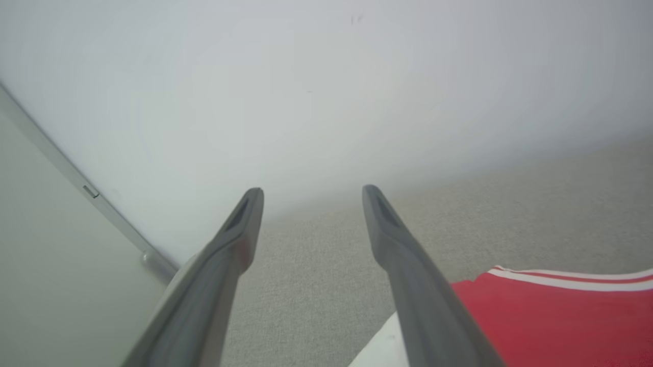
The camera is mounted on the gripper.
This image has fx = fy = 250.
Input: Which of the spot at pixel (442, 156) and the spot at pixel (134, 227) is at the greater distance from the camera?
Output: Between the spot at pixel (442, 156) and the spot at pixel (134, 227), the greater distance from the camera belongs to the spot at pixel (134, 227).
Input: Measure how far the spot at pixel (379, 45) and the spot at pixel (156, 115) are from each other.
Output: The estimated distance from the spot at pixel (156, 115) to the spot at pixel (379, 45) is 461mm.
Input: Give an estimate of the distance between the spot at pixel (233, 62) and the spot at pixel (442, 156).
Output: Going straight from the spot at pixel (233, 62) to the spot at pixel (442, 156) covers 449mm.
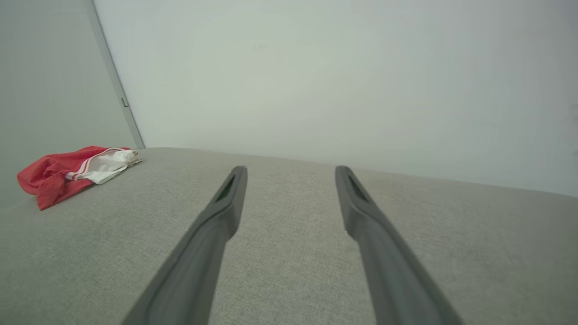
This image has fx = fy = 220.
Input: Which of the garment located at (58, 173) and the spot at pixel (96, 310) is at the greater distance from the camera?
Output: Between the garment located at (58, 173) and the spot at pixel (96, 310), the greater distance from the camera belongs to the garment located at (58, 173).
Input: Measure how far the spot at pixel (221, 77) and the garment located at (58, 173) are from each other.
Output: The estimated distance from the garment located at (58, 173) to the spot at pixel (221, 77) is 468mm.
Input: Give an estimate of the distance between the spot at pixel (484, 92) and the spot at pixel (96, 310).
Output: Going straight from the spot at pixel (484, 92) to the spot at pixel (96, 310) covers 735mm.
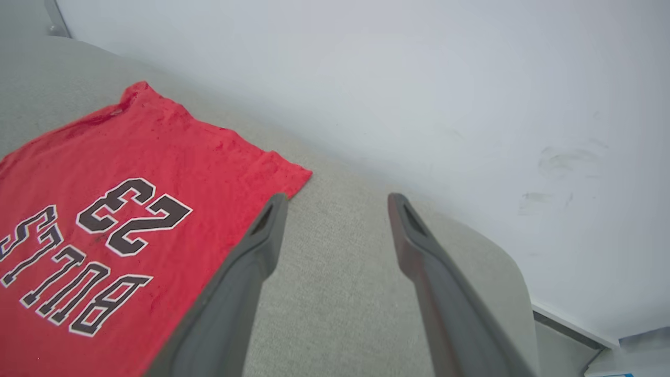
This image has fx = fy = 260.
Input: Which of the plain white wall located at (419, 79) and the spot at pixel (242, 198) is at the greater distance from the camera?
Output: Between the plain white wall located at (419, 79) and the spot at pixel (242, 198), the greater distance from the camera belongs to the plain white wall located at (419, 79).
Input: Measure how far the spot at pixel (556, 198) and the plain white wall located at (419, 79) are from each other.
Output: The estimated distance from the plain white wall located at (419, 79) to the spot at pixel (556, 198) is 365mm.
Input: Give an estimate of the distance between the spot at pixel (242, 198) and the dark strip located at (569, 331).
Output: Going straight from the spot at pixel (242, 198) to the dark strip located at (569, 331) covers 987mm.
